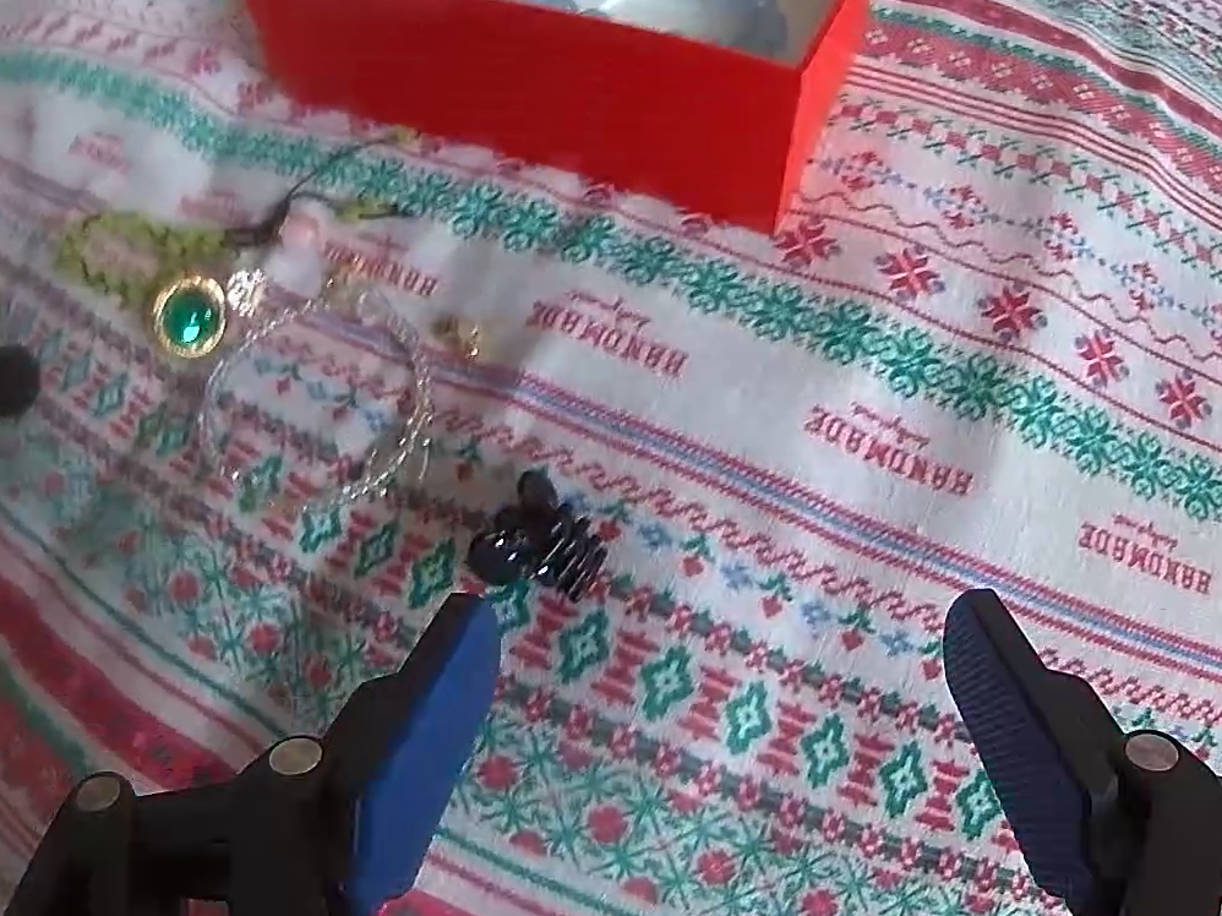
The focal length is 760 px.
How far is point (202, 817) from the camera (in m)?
0.06
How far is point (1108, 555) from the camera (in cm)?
15.8
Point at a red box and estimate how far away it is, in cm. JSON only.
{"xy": [573, 104], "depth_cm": 17.5}
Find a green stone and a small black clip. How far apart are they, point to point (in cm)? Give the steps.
Green stone: pixel (189, 316), depth ≈ 16.1 cm
Small black clip: pixel (544, 539), depth ≈ 14.2 cm
Difference in the image plane ≈ 11.6 cm
Depth difference = 16.1 - 14.2 = 1.9 cm
Total distance = √(difference in the image plane² + depth difference²) = √(11.6² + 1.9²) = 11.8 cm
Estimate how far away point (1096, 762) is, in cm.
6.9
